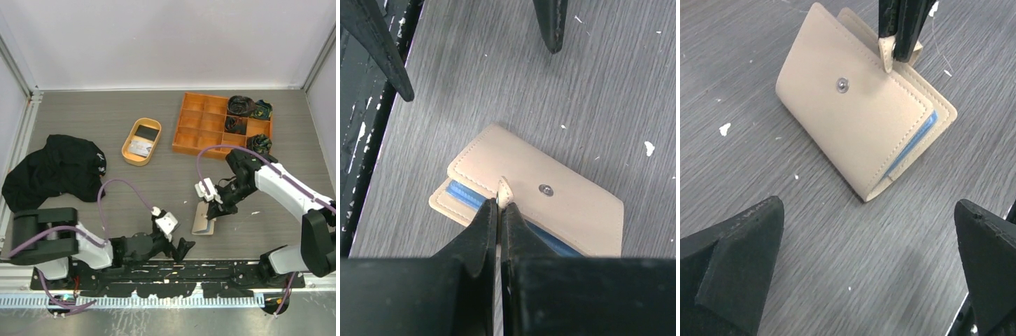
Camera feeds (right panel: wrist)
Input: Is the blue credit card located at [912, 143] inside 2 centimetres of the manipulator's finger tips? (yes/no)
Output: no
